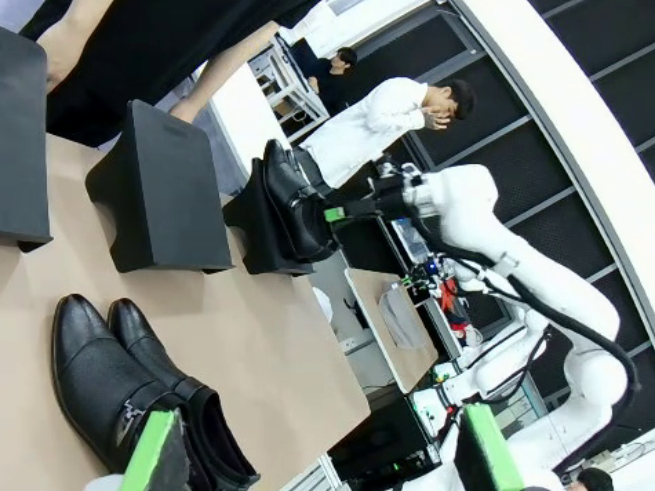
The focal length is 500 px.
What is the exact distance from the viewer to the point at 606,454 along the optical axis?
3.786 metres

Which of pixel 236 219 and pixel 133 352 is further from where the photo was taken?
pixel 236 219

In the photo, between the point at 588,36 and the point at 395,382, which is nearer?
the point at 395,382

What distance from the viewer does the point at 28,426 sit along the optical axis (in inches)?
15.32

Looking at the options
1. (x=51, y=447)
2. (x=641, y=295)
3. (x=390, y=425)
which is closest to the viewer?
(x=51, y=447)

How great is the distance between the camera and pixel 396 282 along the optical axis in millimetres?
2917

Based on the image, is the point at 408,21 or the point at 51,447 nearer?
the point at 51,447

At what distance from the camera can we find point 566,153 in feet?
13.653

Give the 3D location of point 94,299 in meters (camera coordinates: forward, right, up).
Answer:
(0.568, -0.287, -0.064)

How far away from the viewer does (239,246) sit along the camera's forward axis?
3.386ft

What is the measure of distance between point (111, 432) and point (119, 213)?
33.0 centimetres

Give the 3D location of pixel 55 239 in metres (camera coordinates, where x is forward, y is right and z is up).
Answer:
(0.556, -0.335, 0.012)

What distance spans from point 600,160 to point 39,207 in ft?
14.580

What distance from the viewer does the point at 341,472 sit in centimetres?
217.4

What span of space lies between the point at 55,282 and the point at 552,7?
4.949 meters

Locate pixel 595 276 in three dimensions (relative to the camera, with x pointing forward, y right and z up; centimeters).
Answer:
(414.0, 245.5, -25.1)

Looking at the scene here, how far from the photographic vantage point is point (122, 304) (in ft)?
1.843

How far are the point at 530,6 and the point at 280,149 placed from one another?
4.304 metres

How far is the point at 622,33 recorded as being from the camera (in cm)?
380.9

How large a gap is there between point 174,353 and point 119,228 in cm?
19.0

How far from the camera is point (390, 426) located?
2044 millimetres

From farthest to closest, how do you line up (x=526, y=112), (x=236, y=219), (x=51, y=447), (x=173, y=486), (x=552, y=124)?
(x=526, y=112) > (x=552, y=124) > (x=236, y=219) > (x=51, y=447) > (x=173, y=486)

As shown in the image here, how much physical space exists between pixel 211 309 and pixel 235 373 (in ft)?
0.369
